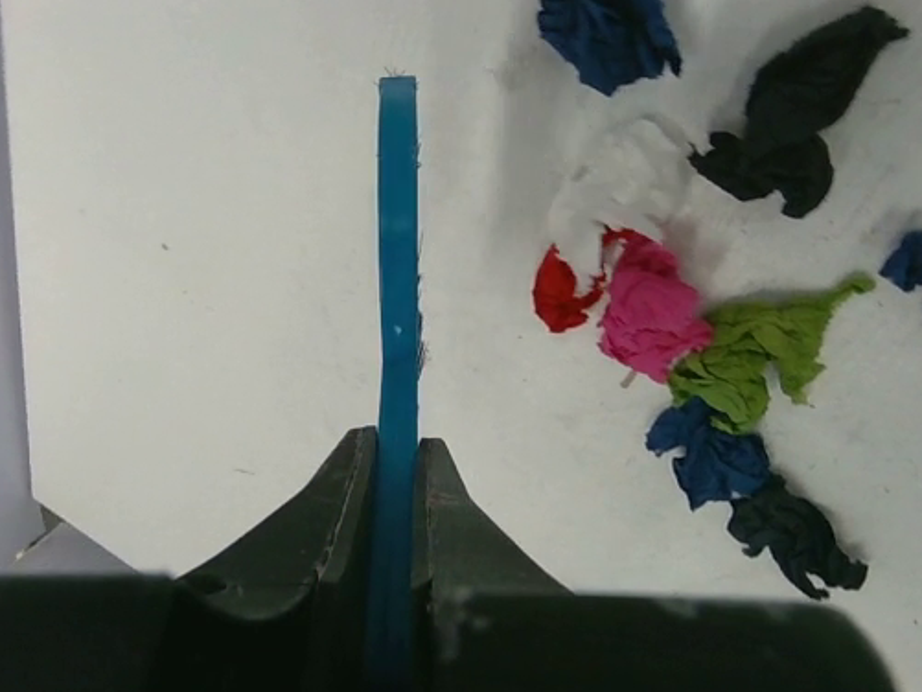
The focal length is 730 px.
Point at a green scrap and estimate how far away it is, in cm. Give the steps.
Location: (760, 334)
Endpoints: (717, 307), (822, 369)
Size in the image = √((822 - 717)² + (369 - 307)²) = 122 px
True size ≈ 4.2 cm
Depth = focal length × true size / size in the image = 730 × 4.2 / 122 = 25.1 cm
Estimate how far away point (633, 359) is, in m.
0.274
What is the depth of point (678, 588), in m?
0.342
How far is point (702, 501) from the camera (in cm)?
29.0
